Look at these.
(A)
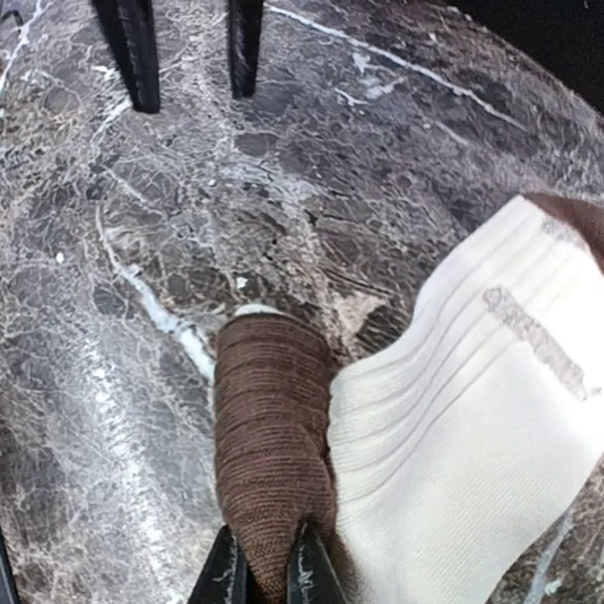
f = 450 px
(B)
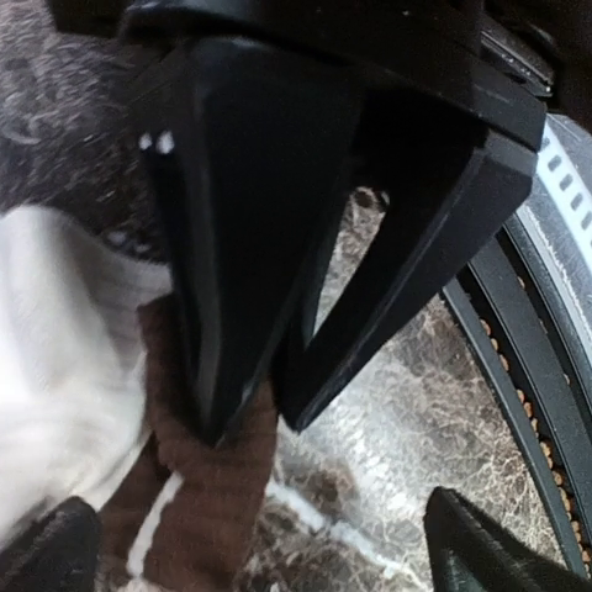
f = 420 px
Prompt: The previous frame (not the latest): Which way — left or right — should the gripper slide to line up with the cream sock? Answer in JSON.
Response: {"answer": "right"}

